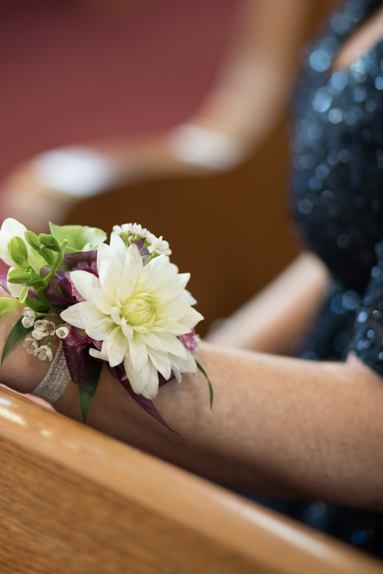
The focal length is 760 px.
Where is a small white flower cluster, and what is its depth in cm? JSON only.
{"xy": [145, 235], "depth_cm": 36.6}
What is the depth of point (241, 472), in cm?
43.0
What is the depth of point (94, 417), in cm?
38.9
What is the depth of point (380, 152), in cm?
53.0
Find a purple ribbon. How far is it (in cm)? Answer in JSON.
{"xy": [141, 398], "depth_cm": 37.0}
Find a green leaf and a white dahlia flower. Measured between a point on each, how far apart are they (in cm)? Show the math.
Green leaf: at (88, 395), depth ≈ 36.9 cm
White dahlia flower: at (135, 314), depth ≈ 34.7 cm
Offset in the image plane ≈ 4.7 cm
Depth offset = 36.9 − 34.7 = 2.2 cm
Straight-line distance = √(offset in the image plane² + depth offset²) = √(4.7² + 2.2²) = 5.2 cm
